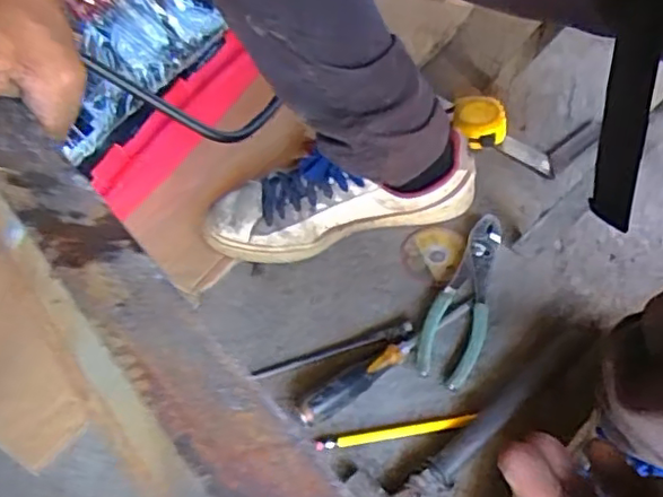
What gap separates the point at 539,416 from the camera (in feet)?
1.783

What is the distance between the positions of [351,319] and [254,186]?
17.5 centimetres

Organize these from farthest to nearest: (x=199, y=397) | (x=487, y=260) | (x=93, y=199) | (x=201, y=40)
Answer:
(x=201, y=40) → (x=487, y=260) → (x=93, y=199) → (x=199, y=397)

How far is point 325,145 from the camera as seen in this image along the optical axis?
2.027ft

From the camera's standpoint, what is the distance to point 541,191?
72.2 centimetres

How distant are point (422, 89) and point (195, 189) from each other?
334 millimetres

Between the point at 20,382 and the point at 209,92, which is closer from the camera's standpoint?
the point at 20,382

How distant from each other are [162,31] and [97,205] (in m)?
0.553

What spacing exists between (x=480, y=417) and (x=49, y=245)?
1.321ft

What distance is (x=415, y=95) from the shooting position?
0.594 meters

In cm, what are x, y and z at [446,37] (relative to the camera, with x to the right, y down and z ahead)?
(15.9, -29.0, 92.1)

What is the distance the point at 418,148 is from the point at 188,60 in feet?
1.089

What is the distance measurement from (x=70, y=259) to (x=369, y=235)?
18.98 inches

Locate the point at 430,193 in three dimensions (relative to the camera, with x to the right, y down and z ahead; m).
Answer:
(0.097, -0.053, 0.653)

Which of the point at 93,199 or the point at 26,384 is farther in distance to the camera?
the point at 26,384

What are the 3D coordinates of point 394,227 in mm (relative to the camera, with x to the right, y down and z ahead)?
(67, -22, 709)

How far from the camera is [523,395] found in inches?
21.84

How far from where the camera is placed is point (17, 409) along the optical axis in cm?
58.9

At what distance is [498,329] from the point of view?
0.621 meters

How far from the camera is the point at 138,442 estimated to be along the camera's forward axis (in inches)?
8.12

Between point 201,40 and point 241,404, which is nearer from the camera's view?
point 241,404

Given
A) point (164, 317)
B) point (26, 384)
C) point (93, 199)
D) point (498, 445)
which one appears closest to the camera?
point (164, 317)

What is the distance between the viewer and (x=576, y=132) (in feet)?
2.545
